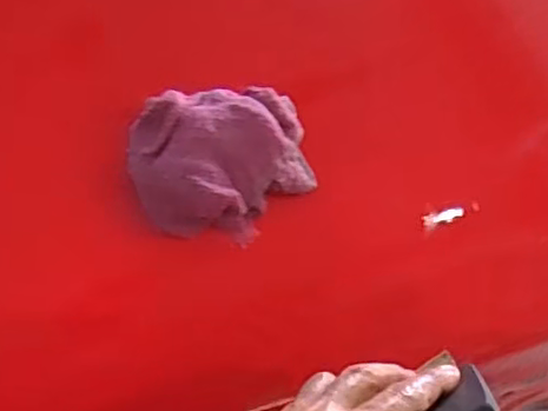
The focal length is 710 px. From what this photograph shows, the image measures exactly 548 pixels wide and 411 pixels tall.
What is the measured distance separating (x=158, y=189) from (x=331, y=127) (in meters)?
1.251

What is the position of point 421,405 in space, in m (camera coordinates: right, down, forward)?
(0.084, 0.115, 0.408)

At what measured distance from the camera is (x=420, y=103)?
170.9 centimetres

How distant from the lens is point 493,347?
0.624 metres

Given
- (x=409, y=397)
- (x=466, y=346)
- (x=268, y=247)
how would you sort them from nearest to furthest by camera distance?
1. (x=409, y=397)
2. (x=466, y=346)
3. (x=268, y=247)

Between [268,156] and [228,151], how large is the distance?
0.030m

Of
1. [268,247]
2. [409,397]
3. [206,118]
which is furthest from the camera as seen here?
[268,247]

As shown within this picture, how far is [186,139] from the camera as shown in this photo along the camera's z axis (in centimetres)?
51.4

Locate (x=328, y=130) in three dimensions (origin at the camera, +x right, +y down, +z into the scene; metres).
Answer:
(0.131, -0.184, 1.737)

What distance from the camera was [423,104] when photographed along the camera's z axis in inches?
67.25

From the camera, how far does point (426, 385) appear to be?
0.420m

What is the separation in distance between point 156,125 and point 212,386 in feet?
0.869

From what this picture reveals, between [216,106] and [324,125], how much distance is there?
122.0 centimetres

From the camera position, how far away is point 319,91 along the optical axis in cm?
169.2

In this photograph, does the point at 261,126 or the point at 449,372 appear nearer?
the point at 449,372

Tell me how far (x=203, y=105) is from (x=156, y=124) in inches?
1.50

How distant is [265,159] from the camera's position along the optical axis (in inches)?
20.54

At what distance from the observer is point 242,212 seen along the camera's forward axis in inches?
20.60

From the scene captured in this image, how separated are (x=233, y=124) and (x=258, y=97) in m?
0.039

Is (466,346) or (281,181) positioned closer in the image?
(281,181)

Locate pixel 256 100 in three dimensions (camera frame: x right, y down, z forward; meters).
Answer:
(-0.014, -0.080, 0.539)
